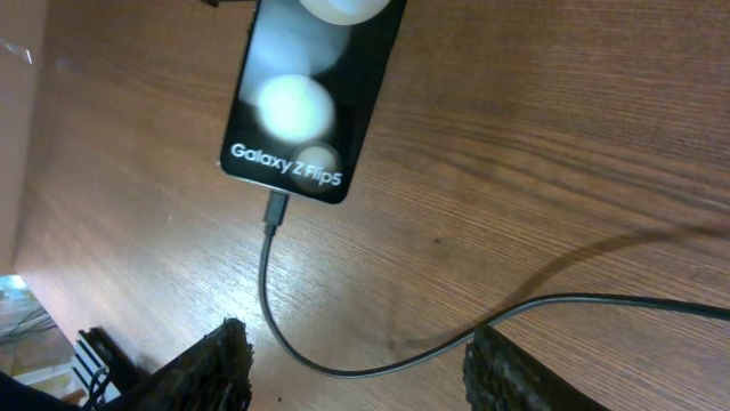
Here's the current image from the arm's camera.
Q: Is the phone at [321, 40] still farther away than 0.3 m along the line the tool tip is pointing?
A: no
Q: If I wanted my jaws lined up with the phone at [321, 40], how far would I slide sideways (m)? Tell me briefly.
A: 0.021 m to the left.
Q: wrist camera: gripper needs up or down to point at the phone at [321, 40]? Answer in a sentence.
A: It's up.
